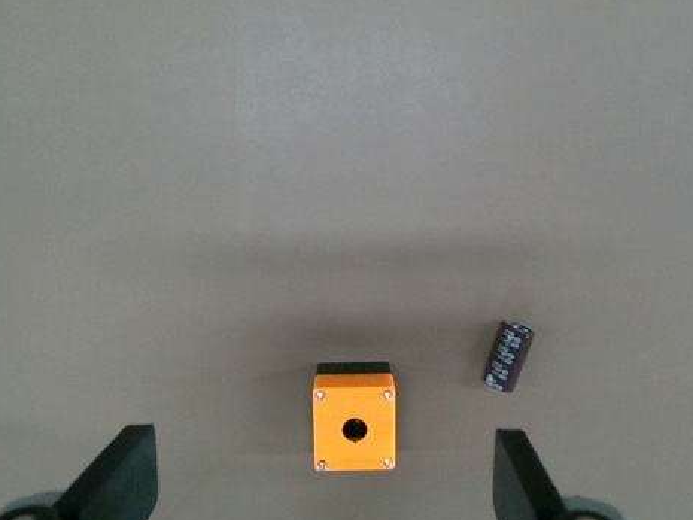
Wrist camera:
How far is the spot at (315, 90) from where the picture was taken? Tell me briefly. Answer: Approximately 51.8 cm.
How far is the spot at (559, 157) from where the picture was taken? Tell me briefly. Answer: Approximately 52.6 cm.
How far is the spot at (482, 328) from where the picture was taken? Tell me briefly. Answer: Approximately 55.8 cm.
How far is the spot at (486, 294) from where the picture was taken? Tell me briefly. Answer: Approximately 55.2 cm.
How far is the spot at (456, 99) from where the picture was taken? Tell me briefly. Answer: Approximately 51.7 cm.
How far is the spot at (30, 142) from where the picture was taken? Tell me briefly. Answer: Approximately 53.0 cm.
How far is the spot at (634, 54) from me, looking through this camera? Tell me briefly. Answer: Estimated at 50.7 cm.
